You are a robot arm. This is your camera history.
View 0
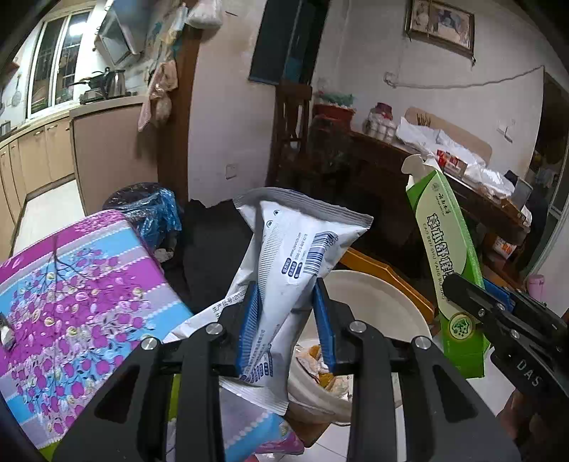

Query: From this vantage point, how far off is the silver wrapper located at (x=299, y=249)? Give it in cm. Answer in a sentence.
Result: In camera coordinates, the silver wrapper located at (x=299, y=249) has a depth of 11.5 centimeters.
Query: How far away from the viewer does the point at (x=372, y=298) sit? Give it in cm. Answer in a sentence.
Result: The camera sees the point at (x=372, y=298) at a depth of 37.5 centimeters.
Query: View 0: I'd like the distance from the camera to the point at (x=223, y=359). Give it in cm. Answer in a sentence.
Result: Relative to the camera, the point at (x=223, y=359) sits at a depth of 6.4 centimeters.
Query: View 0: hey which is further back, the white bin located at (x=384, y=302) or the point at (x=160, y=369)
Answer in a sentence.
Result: Between the white bin located at (x=384, y=302) and the point at (x=160, y=369), the one lying at greater depth is the white bin located at (x=384, y=302).
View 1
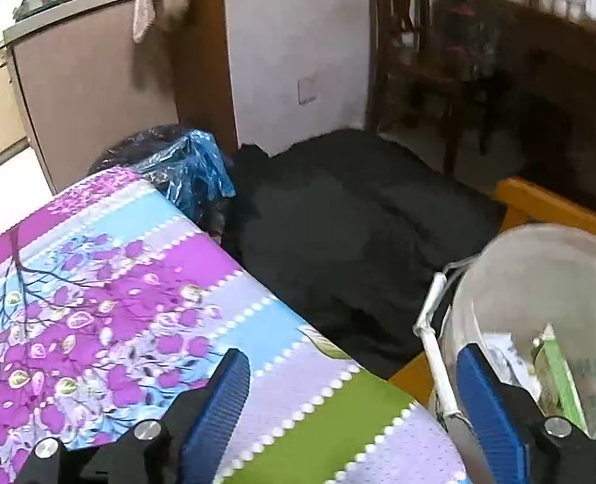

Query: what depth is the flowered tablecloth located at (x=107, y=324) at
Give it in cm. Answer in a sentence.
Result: The distance between the lens and the flowered tablecloth located at (x=107, y=324) is 28.7 centimeters.
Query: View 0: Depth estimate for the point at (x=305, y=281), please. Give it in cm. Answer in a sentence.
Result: The depth of the point at (x=305, y=281) is 10.5 centimeters.
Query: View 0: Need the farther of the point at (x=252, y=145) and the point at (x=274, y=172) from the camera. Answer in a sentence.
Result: Given the point at (x=252, y=145) and the point at (x=274, y=172), the farther one from the lens is the point at (x=274, y=172).
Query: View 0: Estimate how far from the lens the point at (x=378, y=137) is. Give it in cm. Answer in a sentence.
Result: The photo places the point at (x=378, y=137) at a depth of 116.3 centimeters.
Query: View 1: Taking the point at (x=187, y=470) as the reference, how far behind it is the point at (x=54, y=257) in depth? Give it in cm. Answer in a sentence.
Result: The range offset of the point at (x=54, y=257) beyond the point at (x=187, y=470) is 29.1 centimeters.
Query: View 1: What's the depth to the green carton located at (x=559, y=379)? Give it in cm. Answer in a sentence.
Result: The green carton located at (x=559, y=379) sits 32.3 centimeters from the camera.
